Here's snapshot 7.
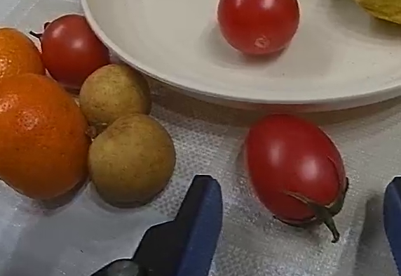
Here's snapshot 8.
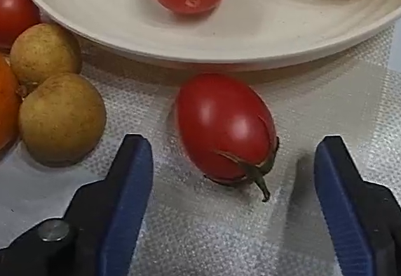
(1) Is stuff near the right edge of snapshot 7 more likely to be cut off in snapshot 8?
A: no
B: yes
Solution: A
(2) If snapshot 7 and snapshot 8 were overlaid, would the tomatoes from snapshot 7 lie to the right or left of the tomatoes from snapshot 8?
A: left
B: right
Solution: B
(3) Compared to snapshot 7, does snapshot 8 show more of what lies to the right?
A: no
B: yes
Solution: B
